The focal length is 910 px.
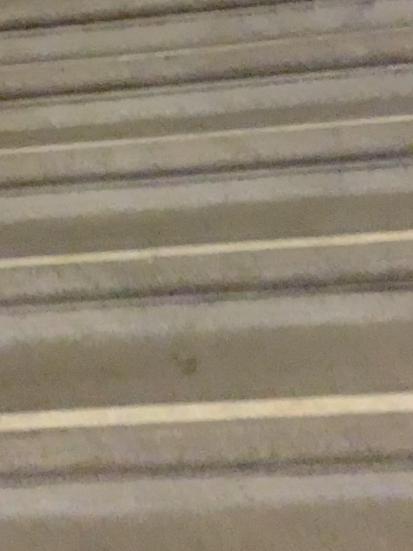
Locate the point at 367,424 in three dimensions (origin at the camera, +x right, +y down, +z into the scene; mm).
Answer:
(227, 208, 1327)

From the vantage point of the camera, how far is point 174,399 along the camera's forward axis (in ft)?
4.60

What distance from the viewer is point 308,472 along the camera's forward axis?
53.6 inches

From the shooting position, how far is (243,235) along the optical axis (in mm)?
1681

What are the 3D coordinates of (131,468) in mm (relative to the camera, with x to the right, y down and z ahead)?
(-111, 280, 1373)

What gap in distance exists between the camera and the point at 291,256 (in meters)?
1.61

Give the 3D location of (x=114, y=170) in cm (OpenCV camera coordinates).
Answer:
(-19, -21, 186)

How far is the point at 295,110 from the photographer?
77.3 inches

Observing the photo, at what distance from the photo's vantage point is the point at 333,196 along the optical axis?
176cm

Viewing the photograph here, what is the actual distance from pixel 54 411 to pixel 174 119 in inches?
31.9

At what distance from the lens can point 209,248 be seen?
5.36ft

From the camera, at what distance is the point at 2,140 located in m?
1.98

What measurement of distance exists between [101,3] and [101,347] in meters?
1.18

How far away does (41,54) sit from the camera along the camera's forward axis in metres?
2.21
